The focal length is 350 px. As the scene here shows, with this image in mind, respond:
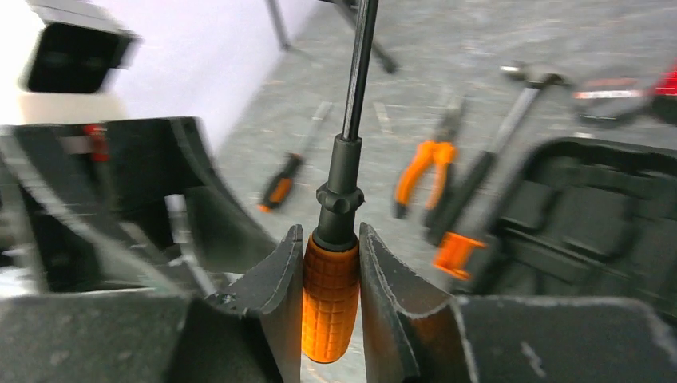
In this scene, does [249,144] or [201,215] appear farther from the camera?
[249,144]

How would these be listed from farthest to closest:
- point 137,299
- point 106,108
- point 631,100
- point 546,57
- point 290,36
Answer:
point 290,36, point 546,57, point 631,100, point 106,108, point 137,299

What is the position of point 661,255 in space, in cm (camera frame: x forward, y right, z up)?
(21.9, 20.8, -4.0)

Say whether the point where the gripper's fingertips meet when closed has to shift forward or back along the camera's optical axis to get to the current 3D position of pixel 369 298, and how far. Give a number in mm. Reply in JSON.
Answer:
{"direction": "back", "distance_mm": 53}

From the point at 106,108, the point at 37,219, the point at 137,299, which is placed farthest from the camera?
the point at 106,108

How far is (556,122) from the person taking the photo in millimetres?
321

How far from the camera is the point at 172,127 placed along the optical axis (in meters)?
0.217

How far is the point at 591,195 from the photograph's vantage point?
0.255 meters

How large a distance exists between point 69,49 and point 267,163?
1.379ft

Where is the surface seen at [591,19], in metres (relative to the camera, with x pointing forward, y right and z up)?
(0.343, 0.256, 0.174)

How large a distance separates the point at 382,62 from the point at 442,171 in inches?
8.40

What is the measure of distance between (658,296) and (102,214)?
0.314 meters

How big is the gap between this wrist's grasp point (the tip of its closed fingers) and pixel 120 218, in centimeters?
12.3

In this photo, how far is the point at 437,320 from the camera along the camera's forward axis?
0.139ft

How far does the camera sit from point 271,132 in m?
0.624

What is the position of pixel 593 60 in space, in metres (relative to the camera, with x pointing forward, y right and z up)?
(0.325, 0.244, 0.126)

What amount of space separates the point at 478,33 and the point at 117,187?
42.6 cm

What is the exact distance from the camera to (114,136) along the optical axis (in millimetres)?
185

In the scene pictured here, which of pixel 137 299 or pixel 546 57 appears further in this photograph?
pixel 546 57

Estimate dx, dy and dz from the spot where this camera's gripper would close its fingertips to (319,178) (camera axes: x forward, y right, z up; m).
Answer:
(0.340, -0.023, 0.038)

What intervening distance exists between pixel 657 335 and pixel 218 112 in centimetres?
80.6

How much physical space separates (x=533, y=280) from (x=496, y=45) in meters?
0.279

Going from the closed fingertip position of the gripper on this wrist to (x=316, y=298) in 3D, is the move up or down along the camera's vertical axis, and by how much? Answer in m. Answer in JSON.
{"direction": "down", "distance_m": 0.025}

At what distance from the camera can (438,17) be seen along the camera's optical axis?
0.483m

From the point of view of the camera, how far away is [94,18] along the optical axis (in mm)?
173

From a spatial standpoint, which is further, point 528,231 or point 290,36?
point 290,36

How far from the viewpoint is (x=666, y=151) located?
0.235m
